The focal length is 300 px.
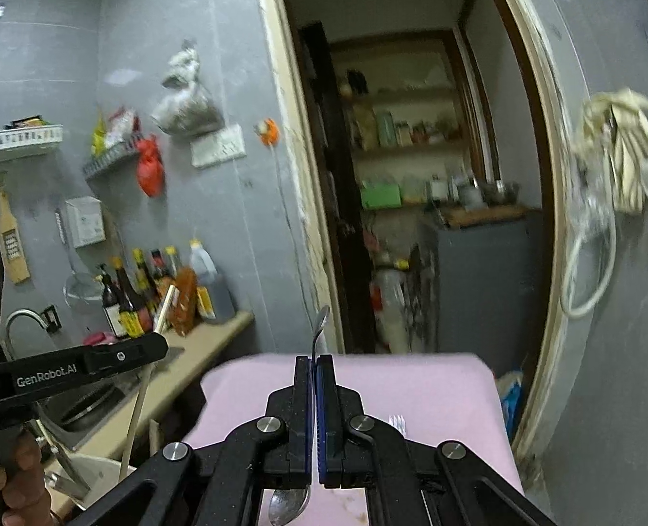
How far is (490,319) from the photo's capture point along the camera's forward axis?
1.094m

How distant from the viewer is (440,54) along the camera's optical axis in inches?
63.09

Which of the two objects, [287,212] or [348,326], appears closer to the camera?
[287,212]

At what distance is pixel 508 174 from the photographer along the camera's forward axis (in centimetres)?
135.7

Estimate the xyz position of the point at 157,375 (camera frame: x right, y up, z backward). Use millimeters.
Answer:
(-397, -263, -595)

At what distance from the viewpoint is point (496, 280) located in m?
1.047

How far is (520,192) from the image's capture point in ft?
3.875

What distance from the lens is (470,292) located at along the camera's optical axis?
1.080 meters

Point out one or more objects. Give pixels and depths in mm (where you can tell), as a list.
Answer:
- fork (399,422)
- pink table (425,383): 460 mm
- metal spoon (320,329)

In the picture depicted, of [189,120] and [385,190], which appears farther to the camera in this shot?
[385,190]

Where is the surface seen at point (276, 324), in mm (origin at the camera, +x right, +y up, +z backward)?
(-146, -189, -899)

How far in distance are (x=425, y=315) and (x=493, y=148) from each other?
109.9 cm

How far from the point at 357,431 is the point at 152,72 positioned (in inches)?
45.01

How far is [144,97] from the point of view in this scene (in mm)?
779

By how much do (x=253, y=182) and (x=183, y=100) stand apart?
321 millimetres

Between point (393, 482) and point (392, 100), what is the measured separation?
2175 mm

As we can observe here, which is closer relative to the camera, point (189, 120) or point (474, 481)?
point (474, 481)

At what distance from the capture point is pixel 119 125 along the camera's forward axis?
74.0 cm
